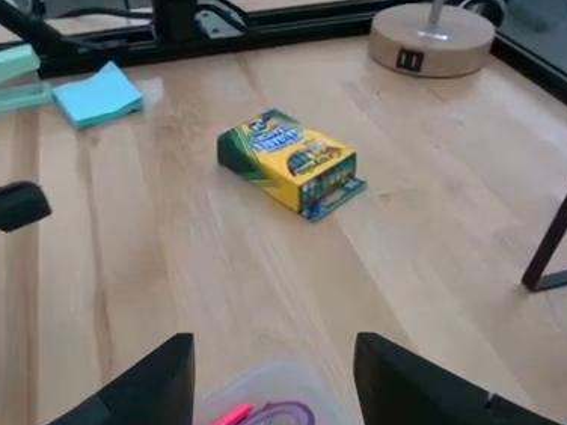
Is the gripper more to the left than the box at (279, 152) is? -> yes
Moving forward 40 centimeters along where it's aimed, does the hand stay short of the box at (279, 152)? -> no
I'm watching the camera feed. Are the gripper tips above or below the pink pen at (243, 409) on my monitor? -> The gripper tips appear above the pink pen at (243, 409) in the picture.
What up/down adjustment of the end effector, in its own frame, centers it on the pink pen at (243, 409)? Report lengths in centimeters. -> Shift 11 centimeters down.
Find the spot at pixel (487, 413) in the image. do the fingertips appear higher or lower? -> In the image, the fingertips appear higher than the spot at pixel (487, 413).
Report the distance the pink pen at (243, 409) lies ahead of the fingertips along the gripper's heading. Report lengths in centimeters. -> The pink pen at (243, 409) is 12 centimeters ahead.
